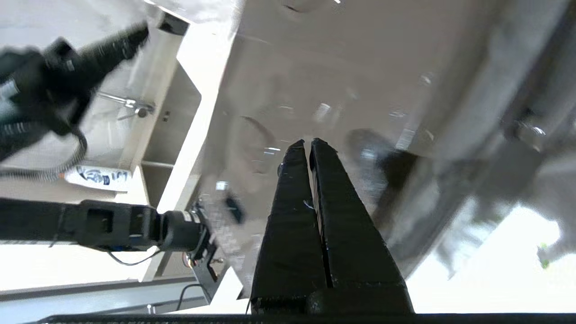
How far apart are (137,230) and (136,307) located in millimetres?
737

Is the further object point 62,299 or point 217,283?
point 62,299

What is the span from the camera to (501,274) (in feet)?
0.792

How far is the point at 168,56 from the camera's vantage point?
4.173 ft

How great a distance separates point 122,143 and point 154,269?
636 mm

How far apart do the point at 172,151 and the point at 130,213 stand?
102.3 centimetres

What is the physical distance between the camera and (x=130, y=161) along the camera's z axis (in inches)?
56.97

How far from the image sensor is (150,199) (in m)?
1.336

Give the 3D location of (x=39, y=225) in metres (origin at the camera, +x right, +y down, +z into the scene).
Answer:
(-0.388, 0.089, 0.446)

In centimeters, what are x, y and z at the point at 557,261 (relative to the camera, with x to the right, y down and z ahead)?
(20.0, 7.0, 21.7)

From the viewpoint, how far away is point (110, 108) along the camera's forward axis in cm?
127.3

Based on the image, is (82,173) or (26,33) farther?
(82,173)

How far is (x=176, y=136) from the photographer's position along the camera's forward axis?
146.8 cm

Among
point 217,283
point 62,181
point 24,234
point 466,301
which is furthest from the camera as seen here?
point 62,181

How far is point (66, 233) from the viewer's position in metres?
0.470

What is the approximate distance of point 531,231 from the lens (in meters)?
0.230

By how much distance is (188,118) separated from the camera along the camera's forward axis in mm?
1444

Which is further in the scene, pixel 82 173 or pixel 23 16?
pixel 82 173

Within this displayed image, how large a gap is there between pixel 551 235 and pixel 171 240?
586 millimetres

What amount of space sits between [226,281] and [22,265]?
2.962 feet

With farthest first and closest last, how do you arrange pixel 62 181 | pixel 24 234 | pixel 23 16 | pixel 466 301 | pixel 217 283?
pixel 62 181 > pixel 23 16 > pixel 217 283 > pixel 24 234 > pixel 466 301

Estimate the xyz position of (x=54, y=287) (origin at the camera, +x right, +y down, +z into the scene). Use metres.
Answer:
(-0.812, 0.411, 0.997)

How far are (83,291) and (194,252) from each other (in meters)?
0.718
